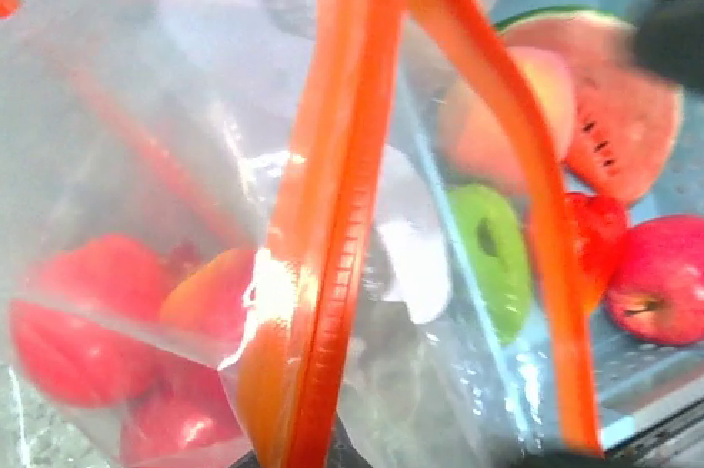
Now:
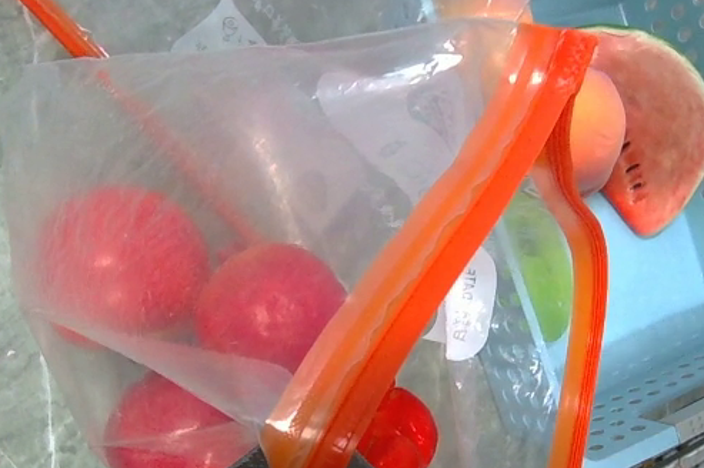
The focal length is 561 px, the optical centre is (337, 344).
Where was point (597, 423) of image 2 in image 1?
hidden
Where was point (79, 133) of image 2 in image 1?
[37, 134]
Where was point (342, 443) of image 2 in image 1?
moved
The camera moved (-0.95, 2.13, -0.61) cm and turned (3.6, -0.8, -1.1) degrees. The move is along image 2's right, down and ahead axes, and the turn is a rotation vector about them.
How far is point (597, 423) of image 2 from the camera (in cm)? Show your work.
Same point in image 1: hidden, so can't triangulate
Estimated depth: about 33.0 cm
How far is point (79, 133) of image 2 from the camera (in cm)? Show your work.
Same point in image 1: (37, 134)
Lens distortion: small
Corrected for the turn = (37, 134) rotated by (-3.6, 0.8, 1.1) degrees = (57, 169)
Parallax in y = 169 - 133 = 36 px
Pixels from centre = 169 - 344 = -175 px
Depth = (focal length * move down - pixels from centre * move ahead) / parallax = (561 * 2.13 - (-175) * (-0.61)) / 36 = (1194.93 - 106.75) / 36 = 1088.18 / 36 = 30.2 cm
